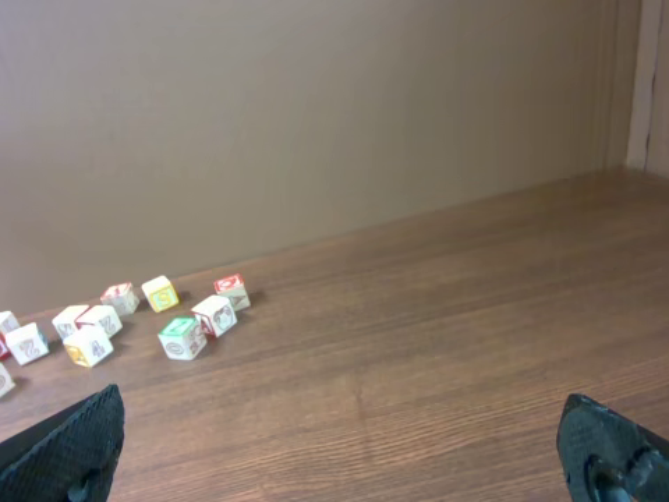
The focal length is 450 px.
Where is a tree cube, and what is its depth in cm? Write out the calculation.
Position in the image: (213, 311)
Opposite edges: (206, 298), (225, 332)
Apparent size = √((225 - 206)² + (332 - 298)²) = 39 px
True size ≈ 4.0 cm
Distance from the camera = focal length × true size / apparent size = 450 × 4.0 / 39 = 46.2 cm
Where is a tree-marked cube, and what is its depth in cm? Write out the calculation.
Position in the image: (25, 340)
Opposite edges: (19, 327), (35, 359)
Apparent size = √((35 - 19)² + (359 - 327)²) = 36 px
True size ≈ 3.8 cm
Distance from the camera = focal length × true size / apparent size = 450 × 3.8 / 36 = 47.5 cm
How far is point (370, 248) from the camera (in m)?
0.577
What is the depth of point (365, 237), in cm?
61.0
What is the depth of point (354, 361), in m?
0.389
